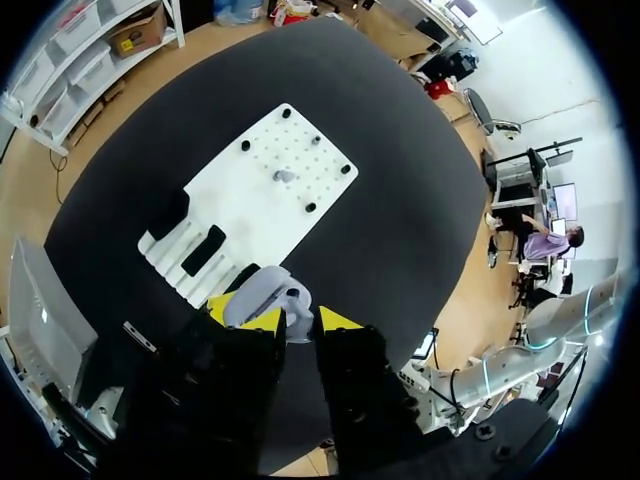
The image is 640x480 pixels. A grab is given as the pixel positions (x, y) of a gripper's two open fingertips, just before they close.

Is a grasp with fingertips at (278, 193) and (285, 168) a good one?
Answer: Yes

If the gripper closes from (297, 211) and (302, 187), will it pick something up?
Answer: No

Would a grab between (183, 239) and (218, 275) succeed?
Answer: No

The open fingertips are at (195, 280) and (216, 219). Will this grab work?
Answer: Yes

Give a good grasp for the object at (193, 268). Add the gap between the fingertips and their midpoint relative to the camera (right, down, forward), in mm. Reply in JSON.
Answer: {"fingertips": [[190, 283], [223, 218]], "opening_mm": 90, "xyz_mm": [-121, 22, 231]}

